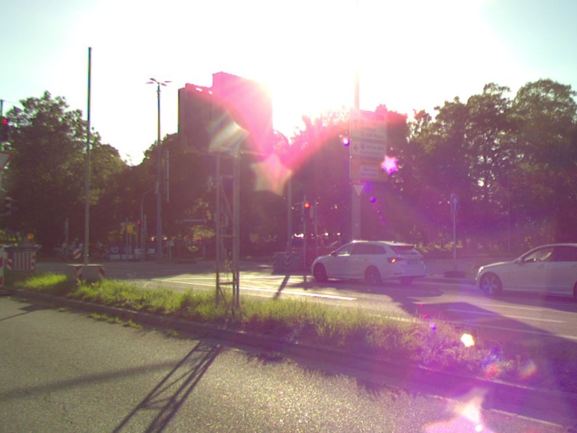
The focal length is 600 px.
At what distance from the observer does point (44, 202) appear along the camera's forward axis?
7116cm

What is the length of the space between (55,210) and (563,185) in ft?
196

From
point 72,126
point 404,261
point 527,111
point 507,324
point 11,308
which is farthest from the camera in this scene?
point 72,126

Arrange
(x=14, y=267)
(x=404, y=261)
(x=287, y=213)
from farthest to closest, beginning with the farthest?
(x=287, y=213), (x=14, y=267), (x=404, y=261)

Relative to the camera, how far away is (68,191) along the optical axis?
250 ft

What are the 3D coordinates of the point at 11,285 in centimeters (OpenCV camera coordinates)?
(-761, 190, 1835)

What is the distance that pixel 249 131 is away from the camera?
9.90 meters

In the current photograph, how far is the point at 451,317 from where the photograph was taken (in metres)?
10.8

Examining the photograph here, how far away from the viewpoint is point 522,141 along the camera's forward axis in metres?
63.4

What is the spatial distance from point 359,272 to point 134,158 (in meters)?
54.4

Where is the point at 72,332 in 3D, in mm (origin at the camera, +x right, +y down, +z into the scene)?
(-3373, 1803, 10256)

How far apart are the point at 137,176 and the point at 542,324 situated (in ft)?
205

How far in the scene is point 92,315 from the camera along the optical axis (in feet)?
41.1

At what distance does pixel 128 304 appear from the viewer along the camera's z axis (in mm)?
11951

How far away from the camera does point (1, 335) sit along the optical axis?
10.2 m

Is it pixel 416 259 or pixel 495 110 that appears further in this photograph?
pixel 495 110

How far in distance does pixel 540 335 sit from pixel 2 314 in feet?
34.4

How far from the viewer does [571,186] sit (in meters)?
71.1

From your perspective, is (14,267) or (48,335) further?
(14,267)

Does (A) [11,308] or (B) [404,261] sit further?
(B) [404,261]

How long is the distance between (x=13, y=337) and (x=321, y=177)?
182ft

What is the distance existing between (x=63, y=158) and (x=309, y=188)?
28891mm

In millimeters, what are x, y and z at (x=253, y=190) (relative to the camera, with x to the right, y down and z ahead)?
(-3443, -2703, 65892)
